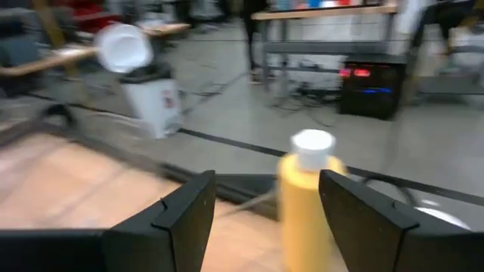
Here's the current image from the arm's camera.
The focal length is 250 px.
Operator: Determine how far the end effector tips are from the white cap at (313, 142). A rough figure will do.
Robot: 9 centimeters
